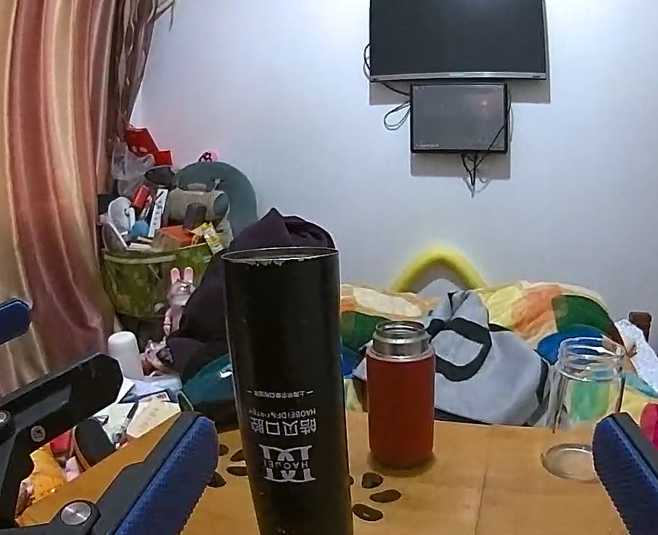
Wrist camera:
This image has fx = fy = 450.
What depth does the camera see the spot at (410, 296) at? About 124 centimeters.
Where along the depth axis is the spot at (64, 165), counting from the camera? About 174 centimeters.
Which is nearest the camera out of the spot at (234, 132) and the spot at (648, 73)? The spot at (648, 73).
